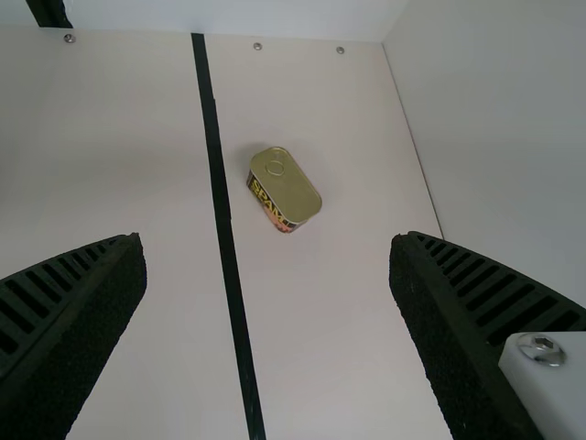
Looking through the camera, the tin is about 43.3 cm away.
The physical width of the tin comes out to 6.4 cm.
The longest visible dimension of the tin is 10.3 cm.
